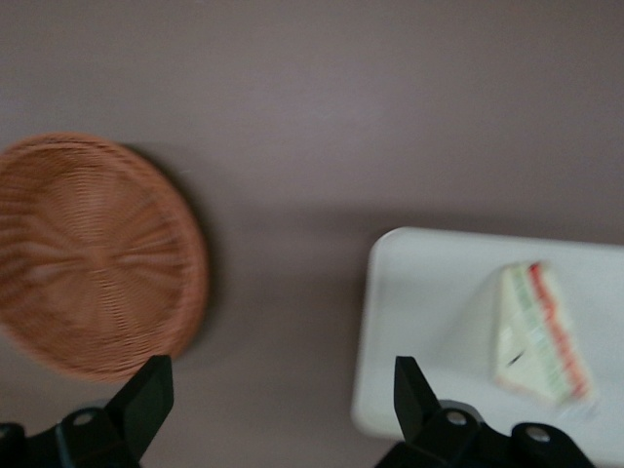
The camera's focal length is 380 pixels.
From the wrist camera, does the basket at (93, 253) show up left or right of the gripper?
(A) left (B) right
(A) left
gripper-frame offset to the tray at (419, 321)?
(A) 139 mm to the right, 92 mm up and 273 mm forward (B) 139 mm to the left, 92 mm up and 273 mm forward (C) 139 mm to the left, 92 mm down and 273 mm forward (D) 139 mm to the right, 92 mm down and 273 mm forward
(D) 139 mm to the right, 92 mm down and 273 mm forward
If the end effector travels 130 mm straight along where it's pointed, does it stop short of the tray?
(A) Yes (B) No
(A) Yes
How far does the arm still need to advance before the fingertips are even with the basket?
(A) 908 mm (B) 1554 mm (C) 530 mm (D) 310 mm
(D) 310 mm
